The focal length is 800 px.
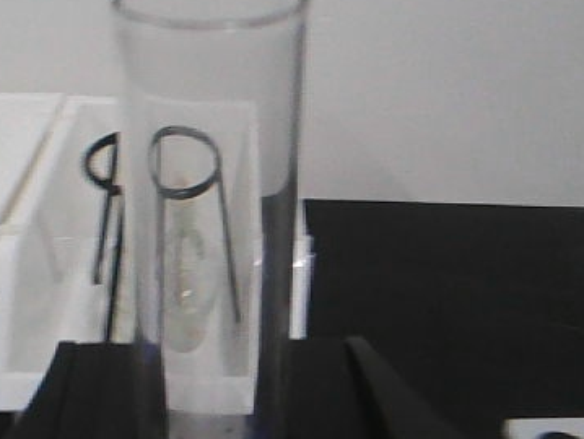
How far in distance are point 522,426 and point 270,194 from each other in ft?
0.939

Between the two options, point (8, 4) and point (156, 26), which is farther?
point (8, 4)

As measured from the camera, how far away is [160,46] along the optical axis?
83 millimetres

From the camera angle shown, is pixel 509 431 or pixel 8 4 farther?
pixel 8 4

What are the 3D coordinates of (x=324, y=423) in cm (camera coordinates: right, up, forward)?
(0.4, -2.3, 9.5)

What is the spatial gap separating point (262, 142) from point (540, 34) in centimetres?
56.7

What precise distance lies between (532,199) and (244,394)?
2.061ft

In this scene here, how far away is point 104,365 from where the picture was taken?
10.8 cm

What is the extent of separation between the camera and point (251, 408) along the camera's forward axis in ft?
0.290

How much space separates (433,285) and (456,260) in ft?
0.124

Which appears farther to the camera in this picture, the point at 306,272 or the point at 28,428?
the point at 306,272

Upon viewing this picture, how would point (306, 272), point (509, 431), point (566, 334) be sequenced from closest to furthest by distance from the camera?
point (509, 431) < point (306, 272) < point (566, 334)

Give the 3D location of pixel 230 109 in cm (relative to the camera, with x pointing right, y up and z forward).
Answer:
(-0.7, 1.2, 8.7)

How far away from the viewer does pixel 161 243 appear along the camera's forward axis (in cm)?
8.9

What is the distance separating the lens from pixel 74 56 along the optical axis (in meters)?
0.595

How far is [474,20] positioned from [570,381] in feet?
0.854

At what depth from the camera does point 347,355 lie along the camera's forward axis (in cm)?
10.7

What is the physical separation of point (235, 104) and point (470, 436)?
412 millimetres

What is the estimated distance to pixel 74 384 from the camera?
104mm

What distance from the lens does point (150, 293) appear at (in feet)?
0.293

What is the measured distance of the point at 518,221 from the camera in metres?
0.661

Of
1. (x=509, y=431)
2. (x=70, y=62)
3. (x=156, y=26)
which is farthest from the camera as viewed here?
(x=70, y=62)

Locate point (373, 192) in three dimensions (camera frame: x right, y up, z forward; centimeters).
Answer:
(6.7, 2.2, 67.1)
